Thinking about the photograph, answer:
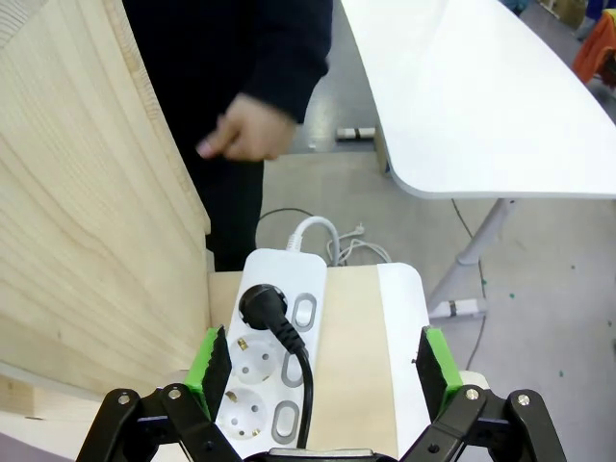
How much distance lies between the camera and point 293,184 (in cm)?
161.1

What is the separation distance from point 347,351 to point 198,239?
0.17 m

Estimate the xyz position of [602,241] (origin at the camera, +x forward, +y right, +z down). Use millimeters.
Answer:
(1400, 1580, 12)

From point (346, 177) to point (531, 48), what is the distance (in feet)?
3.37

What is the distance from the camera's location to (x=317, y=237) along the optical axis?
4.512 feet

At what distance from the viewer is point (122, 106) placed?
0.572 feet

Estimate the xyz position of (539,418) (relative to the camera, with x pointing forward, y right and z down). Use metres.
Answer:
(0.072, 0.063, 0.049)

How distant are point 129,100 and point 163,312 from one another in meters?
0.14

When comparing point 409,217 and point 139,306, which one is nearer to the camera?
point 139,306

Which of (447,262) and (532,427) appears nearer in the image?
(532,427)

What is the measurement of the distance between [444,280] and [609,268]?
3.992ft

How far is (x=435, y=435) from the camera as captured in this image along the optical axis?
0.07 m

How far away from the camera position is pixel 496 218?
0.67 metres

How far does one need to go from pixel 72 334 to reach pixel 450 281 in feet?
3.22

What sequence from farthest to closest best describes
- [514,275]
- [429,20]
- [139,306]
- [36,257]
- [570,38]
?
[570,38], [514,275], [429,20], [139,306], [36,257]

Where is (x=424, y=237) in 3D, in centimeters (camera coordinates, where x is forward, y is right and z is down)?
(144.3, 49.9, -0.7)

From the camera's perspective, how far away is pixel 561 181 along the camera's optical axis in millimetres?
460

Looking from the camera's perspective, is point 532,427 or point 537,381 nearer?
point 532,427

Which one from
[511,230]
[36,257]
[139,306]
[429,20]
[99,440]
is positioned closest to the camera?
[99,440]

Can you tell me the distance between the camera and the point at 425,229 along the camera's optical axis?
1.46m

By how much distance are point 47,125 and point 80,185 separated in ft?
0.10

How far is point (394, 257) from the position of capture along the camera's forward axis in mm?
1397

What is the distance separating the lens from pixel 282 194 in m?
1.58
